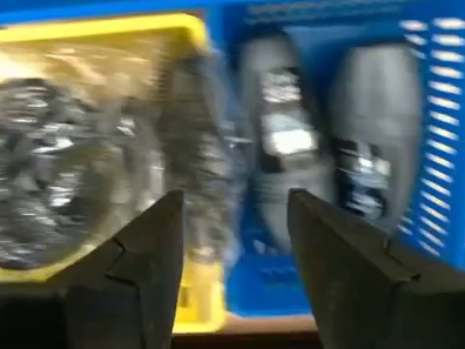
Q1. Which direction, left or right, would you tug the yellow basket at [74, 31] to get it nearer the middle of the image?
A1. Right

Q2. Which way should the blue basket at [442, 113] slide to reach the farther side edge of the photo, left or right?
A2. Left

